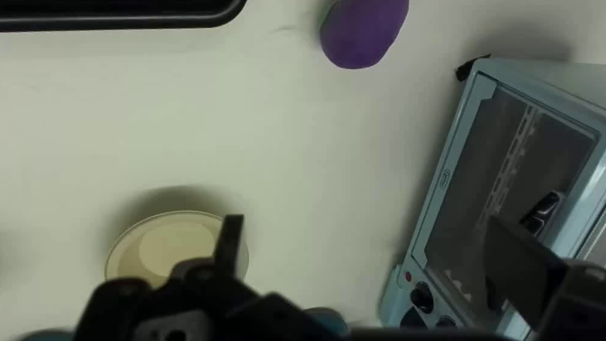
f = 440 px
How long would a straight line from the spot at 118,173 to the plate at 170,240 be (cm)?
About 10.1 cm.
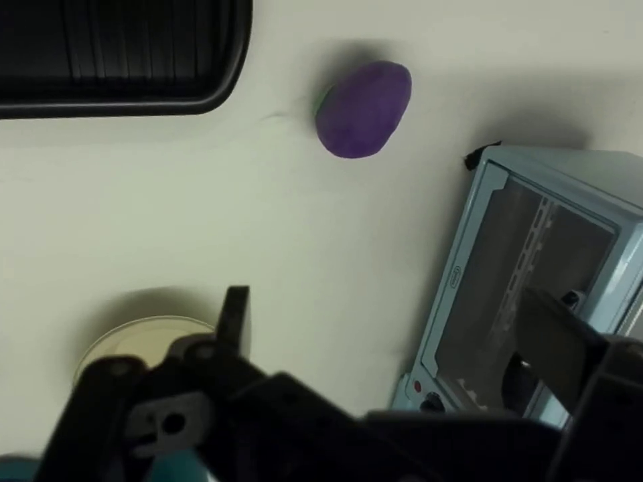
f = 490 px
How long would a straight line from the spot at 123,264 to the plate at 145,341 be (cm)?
About 8.8 cm.
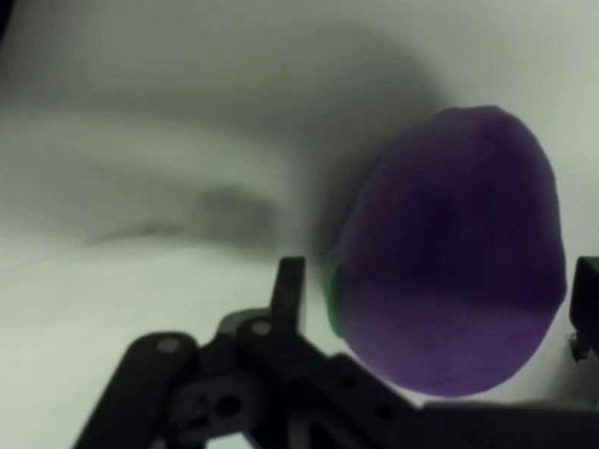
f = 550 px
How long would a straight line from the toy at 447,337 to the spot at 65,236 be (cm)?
About 10.2 cm.
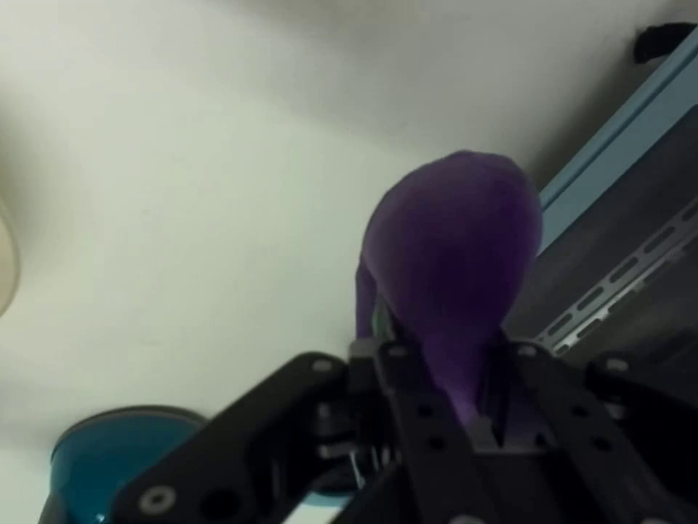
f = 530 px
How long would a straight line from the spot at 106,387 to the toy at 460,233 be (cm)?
About 29.7 cm.
